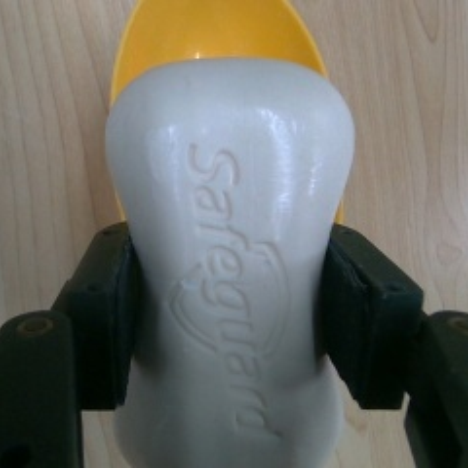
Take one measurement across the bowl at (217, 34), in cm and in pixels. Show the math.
Physical size ≈ 8.6 cm
Edges: (117, 53), (307, 29)
Size in the image = √((307 - 117)² + (53 - 29)²) = 192 px
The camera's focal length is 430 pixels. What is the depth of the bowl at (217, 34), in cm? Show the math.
Depth = focal length × physical size / size in the image = 430 × 8.6 / 192 = 19.3 cm
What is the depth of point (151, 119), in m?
0.072
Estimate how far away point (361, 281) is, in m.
0.074
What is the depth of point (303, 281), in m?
0.078
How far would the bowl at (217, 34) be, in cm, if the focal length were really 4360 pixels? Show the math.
Depth = focal length × physical size / size in the image = 4360 × 8.6 / 192 = 195.3 cm
